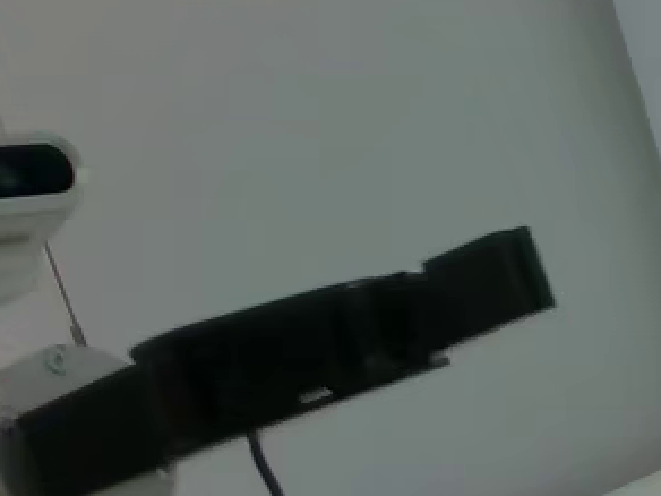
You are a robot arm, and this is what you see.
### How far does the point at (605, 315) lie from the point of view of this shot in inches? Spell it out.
Thirty-three inches.

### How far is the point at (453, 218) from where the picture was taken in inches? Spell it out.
Thirty-two inches.

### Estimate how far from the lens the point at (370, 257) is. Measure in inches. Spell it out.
Thirty-two inches.

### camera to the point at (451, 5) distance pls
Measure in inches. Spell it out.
Thirty-two inches.

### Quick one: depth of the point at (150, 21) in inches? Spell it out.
Thirty-one inches.

